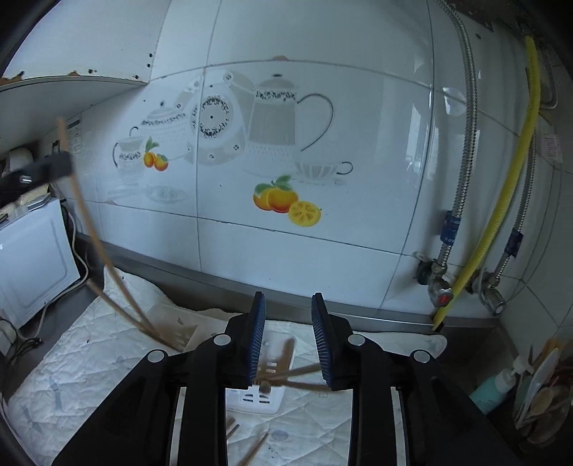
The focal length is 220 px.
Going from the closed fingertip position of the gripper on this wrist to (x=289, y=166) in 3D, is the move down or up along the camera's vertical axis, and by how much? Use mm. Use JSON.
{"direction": "up", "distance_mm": 141}

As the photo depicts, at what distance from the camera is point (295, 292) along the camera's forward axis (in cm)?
36.8

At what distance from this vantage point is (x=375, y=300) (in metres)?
0.343

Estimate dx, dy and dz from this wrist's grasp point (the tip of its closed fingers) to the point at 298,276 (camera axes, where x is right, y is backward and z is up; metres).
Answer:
(0.019, -0.224, -0.016)

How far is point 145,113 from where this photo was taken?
28.1cm

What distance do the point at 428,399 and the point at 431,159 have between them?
29.4 centimetres

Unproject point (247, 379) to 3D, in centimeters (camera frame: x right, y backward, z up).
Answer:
(-1.4, -6.8, -4.9)

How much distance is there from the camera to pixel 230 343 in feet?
0.255

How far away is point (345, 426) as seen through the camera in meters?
0.244

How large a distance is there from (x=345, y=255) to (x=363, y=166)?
13.2 centimetres

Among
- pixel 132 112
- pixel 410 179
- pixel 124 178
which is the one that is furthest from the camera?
pixel 124 178

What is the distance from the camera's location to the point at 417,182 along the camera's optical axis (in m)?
0.254

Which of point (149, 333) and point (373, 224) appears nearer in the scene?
point (149, 333)

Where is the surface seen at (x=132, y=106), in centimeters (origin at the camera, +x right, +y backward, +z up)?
(-28.8, -27.8, 25.8)

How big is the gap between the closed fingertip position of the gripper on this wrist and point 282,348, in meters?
0.155

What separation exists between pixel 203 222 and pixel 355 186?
0.244 m

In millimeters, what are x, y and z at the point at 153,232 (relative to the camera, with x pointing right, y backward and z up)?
(-263, -382, 24)

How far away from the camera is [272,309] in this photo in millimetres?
363

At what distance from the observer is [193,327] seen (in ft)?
0.872

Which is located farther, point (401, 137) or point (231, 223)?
point (231, 223)

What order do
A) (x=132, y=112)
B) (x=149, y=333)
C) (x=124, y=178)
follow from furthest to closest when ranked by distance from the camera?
(x=124, y=178) → (x=132, y=112) → (x=149, y=333)

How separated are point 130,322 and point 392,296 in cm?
51.9

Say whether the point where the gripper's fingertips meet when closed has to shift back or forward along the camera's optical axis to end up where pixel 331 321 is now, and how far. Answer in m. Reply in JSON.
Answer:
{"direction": "back", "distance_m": 0.033}

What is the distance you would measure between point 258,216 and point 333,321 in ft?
0.809

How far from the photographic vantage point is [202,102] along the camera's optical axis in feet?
0.865

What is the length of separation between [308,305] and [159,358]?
0.306 m

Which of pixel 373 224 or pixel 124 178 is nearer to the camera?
pixel 373 224
